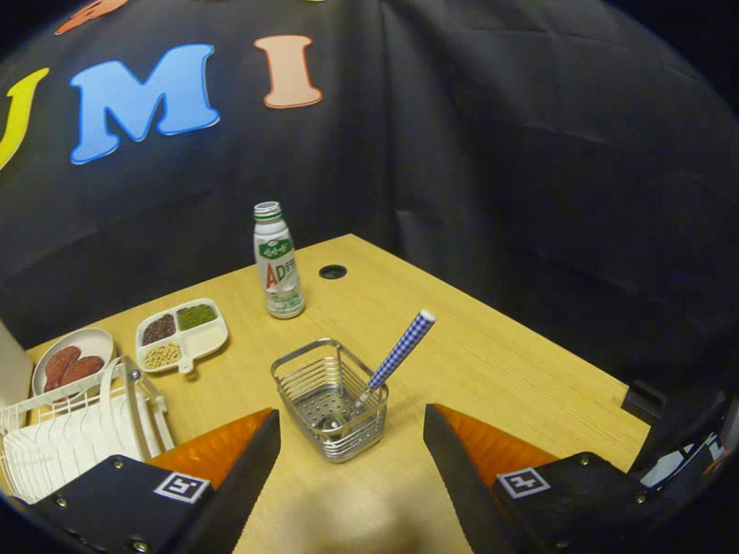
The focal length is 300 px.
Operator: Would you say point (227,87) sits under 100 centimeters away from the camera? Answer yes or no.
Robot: yes
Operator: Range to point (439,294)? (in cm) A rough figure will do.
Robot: 52 centimeters
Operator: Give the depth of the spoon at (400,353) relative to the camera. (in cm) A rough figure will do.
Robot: 20 centimeters
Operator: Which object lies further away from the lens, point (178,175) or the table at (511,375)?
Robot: point (178,175)
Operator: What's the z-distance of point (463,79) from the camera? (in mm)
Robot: 579 millimeters
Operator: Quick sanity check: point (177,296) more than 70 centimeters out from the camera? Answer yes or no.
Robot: no
